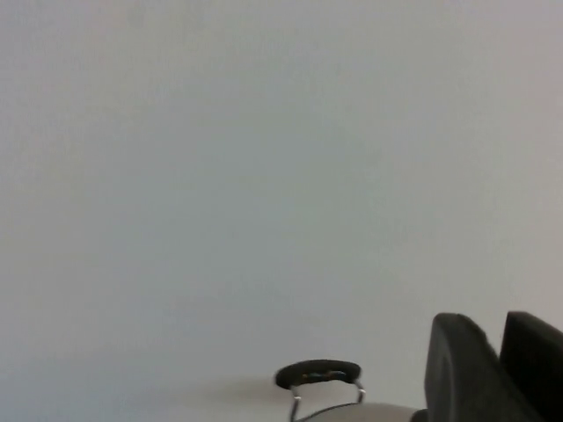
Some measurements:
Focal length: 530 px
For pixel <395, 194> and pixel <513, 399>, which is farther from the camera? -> Pixel <395, 194>
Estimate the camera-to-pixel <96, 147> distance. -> Approximately 16.3 in
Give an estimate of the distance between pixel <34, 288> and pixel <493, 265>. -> Approximately 16.0 in
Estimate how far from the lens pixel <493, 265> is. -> Approximately 19.8 in
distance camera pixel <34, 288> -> Approximately 17.3 in
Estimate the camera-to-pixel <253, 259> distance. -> Approximately 18.6 in
